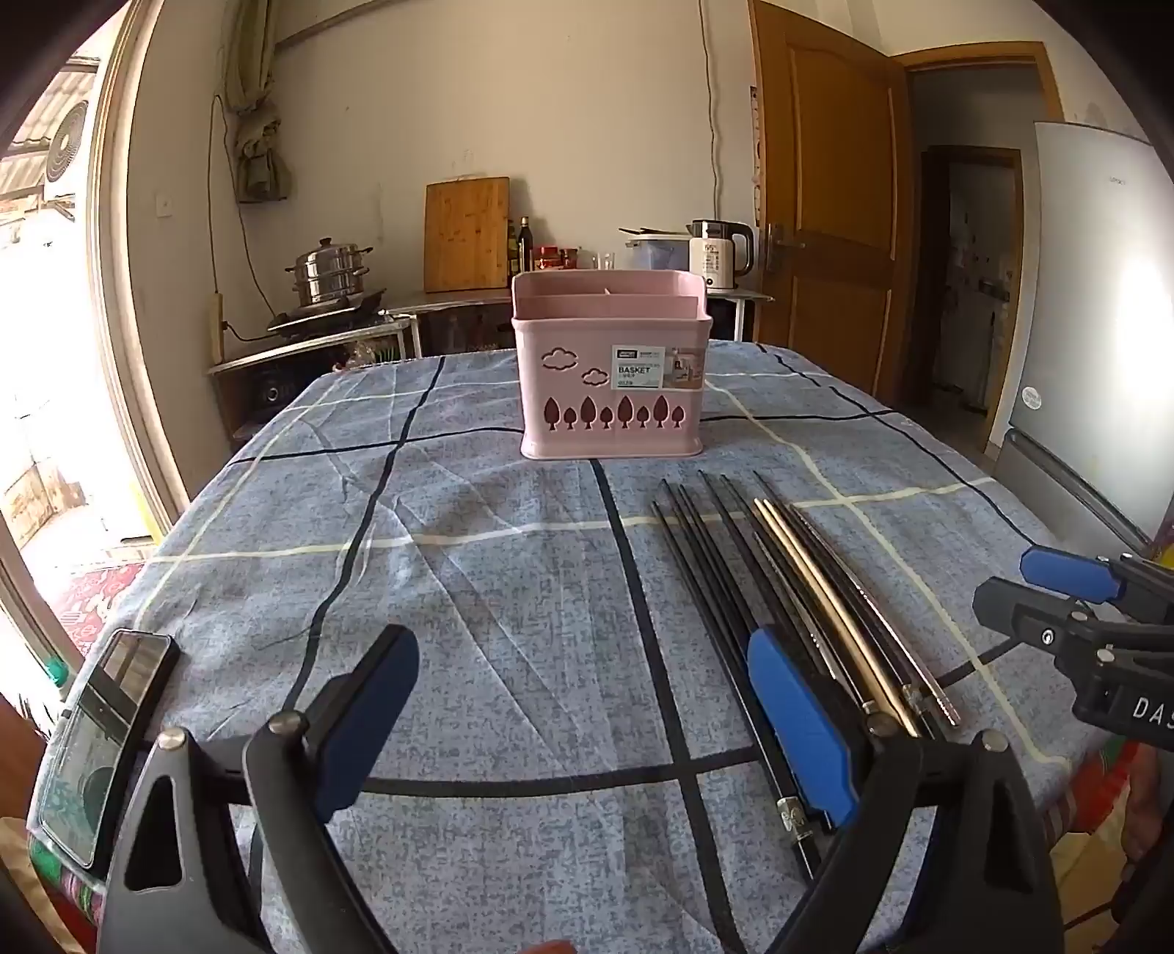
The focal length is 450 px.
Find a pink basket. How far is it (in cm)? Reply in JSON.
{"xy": [609, 346], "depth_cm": 31.0}
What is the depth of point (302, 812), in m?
0.045
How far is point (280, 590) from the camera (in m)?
0.222
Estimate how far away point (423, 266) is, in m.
1.461
